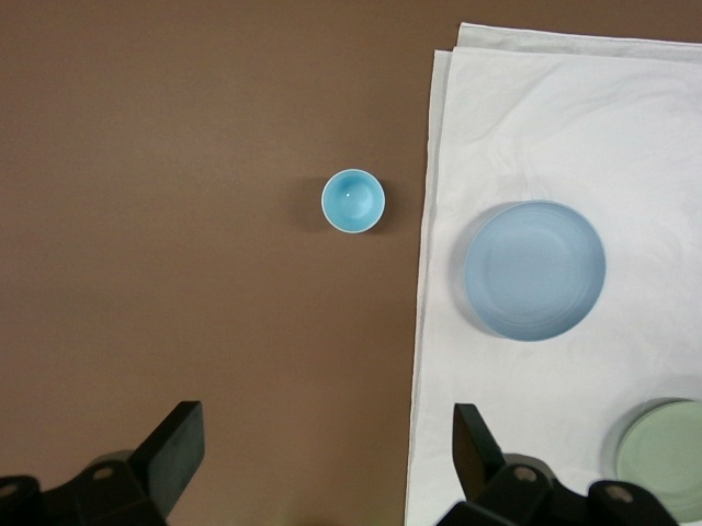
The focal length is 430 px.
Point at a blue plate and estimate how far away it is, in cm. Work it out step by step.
Location: (534, 271)
Endpoints: (450, 271), (604, 271)
Size in the image = 604 − 450 = 154 px
Physical size ≈ 21.4 cm
Distance = focal length × physical size ÷ size in the image = 430 × 21.4 ÷ 154 = 59.8 cm
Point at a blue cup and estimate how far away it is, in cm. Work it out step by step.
Location: (351, 199)
Endpoints: (321, 201), (385, 201)
Size in the image = 385 − 321 = 64 px
Physical size ≈ 8.4 cm
Distance = focal length × physical size ÷ size in the image = 430 × 8.4 ÷ 64 = 56.4 cm
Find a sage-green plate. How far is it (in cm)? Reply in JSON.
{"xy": [664, 458], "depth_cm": 64.7}
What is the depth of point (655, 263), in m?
0.600
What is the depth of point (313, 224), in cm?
60.1
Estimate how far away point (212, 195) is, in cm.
59.6
